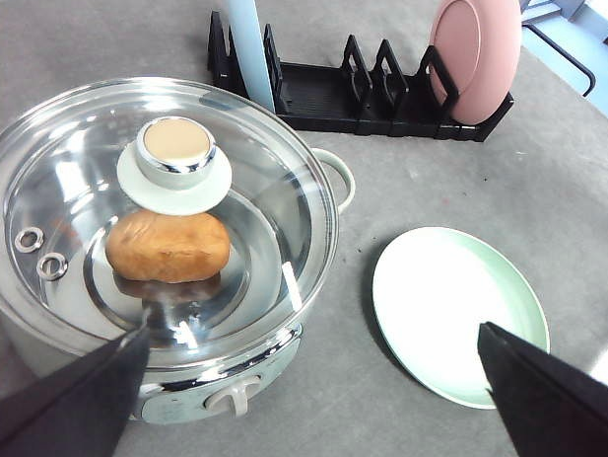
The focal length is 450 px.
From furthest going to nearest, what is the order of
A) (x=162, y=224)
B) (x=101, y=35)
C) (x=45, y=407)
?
(x=101, y=35), (x=162, y=224), (x=45, y=407)

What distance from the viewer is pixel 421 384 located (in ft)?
1.434

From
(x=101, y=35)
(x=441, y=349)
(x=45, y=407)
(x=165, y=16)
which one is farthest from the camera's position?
(x=165, y=16)

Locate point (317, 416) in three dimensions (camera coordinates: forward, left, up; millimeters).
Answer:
(397, -12, -166)

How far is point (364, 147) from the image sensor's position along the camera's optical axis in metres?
0.610

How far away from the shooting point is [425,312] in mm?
482

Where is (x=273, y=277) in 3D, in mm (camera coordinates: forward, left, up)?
(417, 28, -46)

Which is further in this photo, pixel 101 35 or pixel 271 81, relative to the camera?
pixel 101 35

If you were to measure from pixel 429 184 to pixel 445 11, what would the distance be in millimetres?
238

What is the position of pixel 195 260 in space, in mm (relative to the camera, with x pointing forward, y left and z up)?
(355, 85, -25)

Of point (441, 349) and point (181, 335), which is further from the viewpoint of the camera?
point (441, 349)

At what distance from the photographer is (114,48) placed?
596 millimetres

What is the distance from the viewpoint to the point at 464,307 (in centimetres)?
49.9

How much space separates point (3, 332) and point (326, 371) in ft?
0.905

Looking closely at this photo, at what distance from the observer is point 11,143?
320 millimetres

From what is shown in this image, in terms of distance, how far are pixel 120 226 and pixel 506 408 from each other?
0.322 m

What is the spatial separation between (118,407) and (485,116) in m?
0.606

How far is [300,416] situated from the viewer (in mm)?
394

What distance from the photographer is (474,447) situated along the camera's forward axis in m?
0.414

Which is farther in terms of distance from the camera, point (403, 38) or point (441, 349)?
point (403, 38)

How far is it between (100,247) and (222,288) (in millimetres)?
110

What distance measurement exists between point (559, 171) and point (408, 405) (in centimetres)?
47.3

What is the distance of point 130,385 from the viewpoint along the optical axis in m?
0.099
